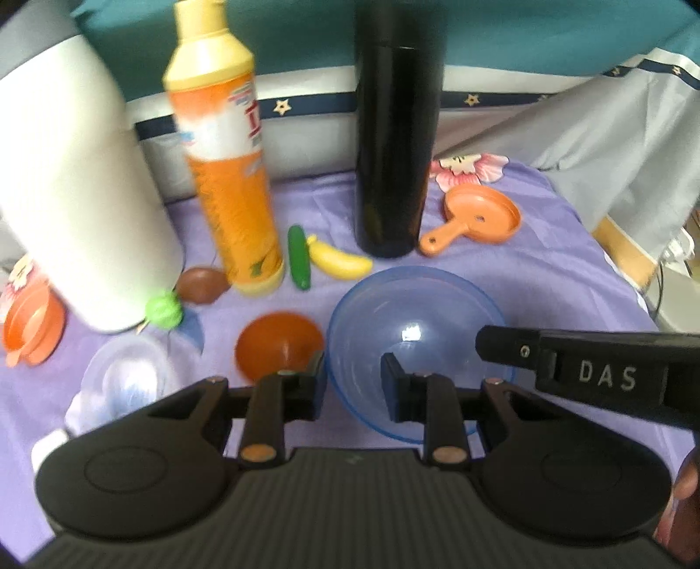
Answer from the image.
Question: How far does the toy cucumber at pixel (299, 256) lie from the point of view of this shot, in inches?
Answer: 11.8

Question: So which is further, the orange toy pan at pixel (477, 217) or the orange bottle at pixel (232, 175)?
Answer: orange toy pan

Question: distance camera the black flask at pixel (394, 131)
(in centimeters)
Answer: 21.9

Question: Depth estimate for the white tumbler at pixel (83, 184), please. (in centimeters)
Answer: 16.3

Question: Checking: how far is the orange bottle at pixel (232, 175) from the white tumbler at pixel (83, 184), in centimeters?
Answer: 11.7

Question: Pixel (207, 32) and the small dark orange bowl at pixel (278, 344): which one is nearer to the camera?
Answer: pixel (207, 32)

